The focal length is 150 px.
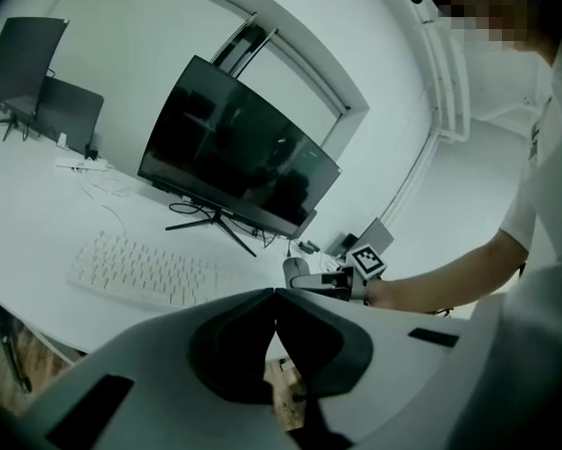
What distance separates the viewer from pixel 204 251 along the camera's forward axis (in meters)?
0.419

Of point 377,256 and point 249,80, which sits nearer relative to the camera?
point 377,256

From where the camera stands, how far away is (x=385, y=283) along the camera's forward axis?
0.250m

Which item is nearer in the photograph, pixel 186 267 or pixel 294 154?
pixel 186 267

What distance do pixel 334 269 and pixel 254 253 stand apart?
0.621m

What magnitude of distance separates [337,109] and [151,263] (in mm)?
1236

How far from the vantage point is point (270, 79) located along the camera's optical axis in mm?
603

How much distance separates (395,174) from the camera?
120.4cm

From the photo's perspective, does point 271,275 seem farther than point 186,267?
Yes

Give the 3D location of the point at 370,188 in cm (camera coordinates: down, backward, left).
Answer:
(-28.5, -112.0, -72.9)

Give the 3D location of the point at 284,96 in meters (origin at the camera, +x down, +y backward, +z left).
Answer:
(-0.714, -0.682, -0.023)

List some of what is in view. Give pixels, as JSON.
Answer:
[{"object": "bare forearm", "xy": [448, 274]}]

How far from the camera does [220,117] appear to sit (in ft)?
1.036

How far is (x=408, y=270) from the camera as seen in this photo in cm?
133.9

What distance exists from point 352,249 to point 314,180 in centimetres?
72.8

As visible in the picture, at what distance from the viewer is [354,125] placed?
2.572 ft

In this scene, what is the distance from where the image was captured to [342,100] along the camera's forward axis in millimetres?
796

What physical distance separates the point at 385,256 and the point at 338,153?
4.485 feet
